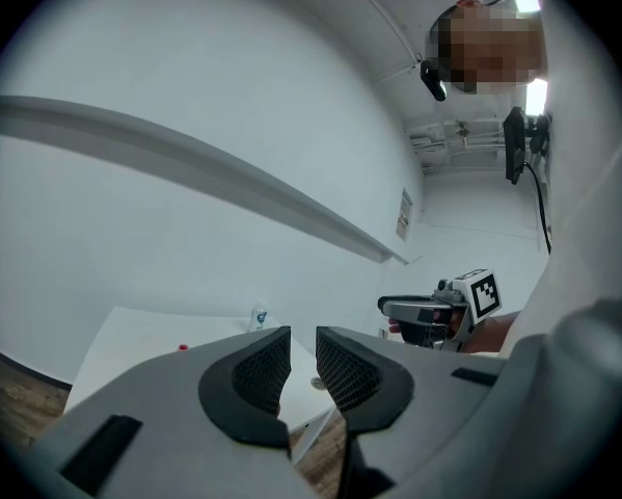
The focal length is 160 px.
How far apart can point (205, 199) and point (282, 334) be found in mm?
776

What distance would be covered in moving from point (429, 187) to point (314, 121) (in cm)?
259.3

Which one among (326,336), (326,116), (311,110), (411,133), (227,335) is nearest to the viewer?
(326,336)

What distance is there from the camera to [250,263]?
82.8 cm

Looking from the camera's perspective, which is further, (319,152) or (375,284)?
(375,284)

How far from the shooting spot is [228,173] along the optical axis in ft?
2.25

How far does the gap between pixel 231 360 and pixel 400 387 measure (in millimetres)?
76

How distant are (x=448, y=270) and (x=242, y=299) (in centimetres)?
260.8

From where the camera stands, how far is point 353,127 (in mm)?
995

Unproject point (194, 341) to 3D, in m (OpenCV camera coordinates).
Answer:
(-0.437, 0.347, 0.457)

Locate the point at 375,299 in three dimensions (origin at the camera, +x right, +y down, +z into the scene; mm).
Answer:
(835, 649, 1907)

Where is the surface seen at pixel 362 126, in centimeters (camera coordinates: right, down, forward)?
(42.8, -100.5, 106.8)

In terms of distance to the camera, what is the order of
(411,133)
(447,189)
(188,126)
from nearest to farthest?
1. (188,126)
2. (411,133)
3. (447,189)

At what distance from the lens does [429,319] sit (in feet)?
0.55

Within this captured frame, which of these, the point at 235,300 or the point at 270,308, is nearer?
the point at 235,300

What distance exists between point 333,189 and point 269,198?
396 millimetres

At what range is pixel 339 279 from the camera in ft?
4.41

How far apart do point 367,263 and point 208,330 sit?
1501mm

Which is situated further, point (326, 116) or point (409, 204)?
point (409, 204)

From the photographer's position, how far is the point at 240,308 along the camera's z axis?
81.4 cm

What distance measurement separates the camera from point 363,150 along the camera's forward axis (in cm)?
110.5

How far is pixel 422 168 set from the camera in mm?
2249

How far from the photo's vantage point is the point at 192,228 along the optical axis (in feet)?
2.03
